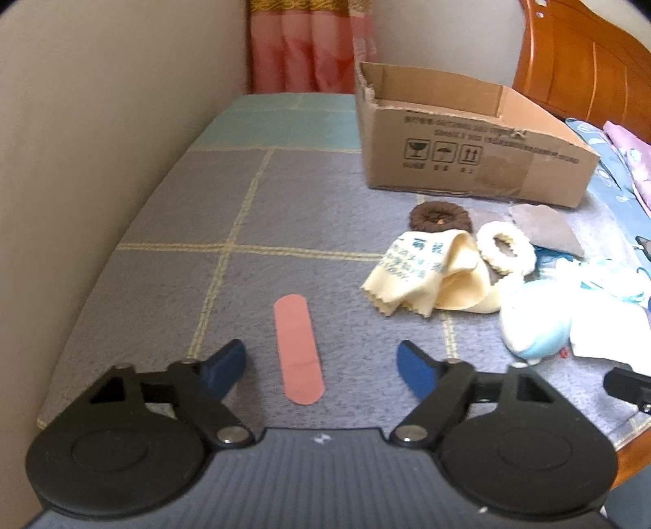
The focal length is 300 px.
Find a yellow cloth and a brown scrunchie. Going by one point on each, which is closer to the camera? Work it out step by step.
Yellow cloth: pixel (426, 272), depth ≈ 16.0 cm
Brown scrunchie: pixel (435, 215), depth ≈ 22.2 cm
Comparison: 16.0 < 22.2
Closer to the camera: yellow cloth
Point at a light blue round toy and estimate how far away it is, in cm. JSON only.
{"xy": [536, 315], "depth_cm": 13.1}
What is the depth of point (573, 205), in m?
0.246
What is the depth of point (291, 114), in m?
0.377
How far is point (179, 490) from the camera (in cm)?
4.0
